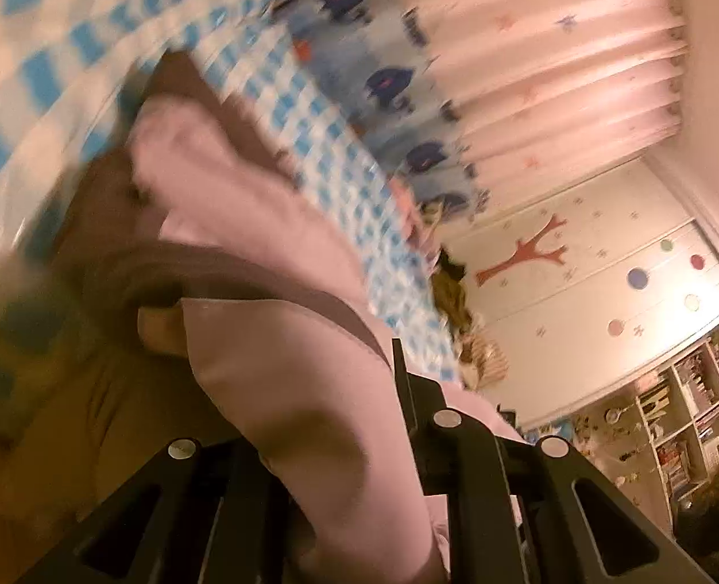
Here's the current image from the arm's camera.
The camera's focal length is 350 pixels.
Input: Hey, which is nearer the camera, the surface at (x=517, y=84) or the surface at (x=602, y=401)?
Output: The surface at (x=517, y=84).
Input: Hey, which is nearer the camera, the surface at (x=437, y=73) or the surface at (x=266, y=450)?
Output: The surface at (x=266, y=450).
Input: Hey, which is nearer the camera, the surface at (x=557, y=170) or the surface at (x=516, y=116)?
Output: The surface at (x=516, y=116).
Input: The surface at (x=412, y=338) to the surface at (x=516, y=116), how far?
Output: About 118 cm.
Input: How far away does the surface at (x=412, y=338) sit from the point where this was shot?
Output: About 115 cm.
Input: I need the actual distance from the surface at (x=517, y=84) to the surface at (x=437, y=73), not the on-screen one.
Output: About 39 cm.
